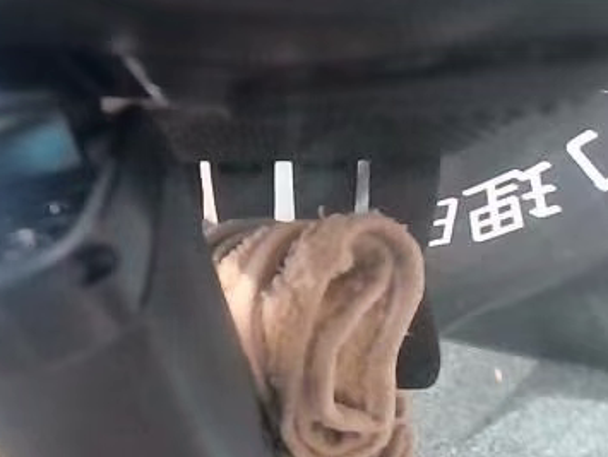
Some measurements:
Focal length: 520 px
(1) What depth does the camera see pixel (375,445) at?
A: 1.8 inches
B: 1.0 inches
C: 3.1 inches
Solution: C: 3.1 inches
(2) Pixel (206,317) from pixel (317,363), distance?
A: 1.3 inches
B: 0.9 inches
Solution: B: 0.9 inches
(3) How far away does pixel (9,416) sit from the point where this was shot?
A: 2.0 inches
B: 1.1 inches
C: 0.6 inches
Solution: A: 2.0 inches
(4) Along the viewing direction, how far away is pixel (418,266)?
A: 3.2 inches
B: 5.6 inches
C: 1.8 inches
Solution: A: 3.2 inches
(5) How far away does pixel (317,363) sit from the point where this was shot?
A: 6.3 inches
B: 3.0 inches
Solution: B: 3.0 inches
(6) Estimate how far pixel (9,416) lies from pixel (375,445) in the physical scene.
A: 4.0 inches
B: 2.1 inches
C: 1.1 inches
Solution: B: 2.1 inches
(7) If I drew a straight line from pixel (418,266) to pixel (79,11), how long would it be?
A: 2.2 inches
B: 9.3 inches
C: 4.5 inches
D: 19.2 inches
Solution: A: 2.2 inches
